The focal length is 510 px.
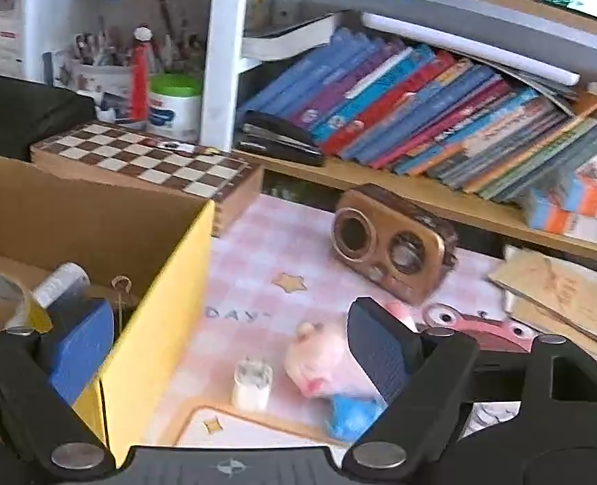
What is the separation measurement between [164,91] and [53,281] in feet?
1.46

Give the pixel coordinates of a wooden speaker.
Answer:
[391,244]

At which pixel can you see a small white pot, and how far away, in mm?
(252, 385), 370 mm

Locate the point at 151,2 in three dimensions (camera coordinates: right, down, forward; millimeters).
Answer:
(-287, -478, 915)

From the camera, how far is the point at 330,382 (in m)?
0.38

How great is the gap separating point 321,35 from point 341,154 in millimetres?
181

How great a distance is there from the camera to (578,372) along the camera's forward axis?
8.0 centimetres

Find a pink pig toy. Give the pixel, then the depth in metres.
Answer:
(316, 364), 0.378 metres

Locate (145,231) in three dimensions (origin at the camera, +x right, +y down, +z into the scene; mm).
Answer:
(-131, -8, 428)

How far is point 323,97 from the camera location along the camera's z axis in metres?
0.72

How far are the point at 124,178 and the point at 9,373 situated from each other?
54.7 cm

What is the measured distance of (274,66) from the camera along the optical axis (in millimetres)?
745

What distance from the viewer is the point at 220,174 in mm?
633

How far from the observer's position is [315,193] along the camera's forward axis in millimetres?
762

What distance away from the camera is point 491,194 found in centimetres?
71.9

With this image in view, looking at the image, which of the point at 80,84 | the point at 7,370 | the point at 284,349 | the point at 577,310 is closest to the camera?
the point at 7,370

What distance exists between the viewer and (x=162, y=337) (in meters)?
0.34

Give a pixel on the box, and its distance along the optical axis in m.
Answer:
(165, 306), 0.330 m

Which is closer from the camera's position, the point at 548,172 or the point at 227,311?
the point at 227,311

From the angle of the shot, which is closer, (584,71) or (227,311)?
(227,311)

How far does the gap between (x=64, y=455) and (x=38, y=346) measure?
0.04 metres
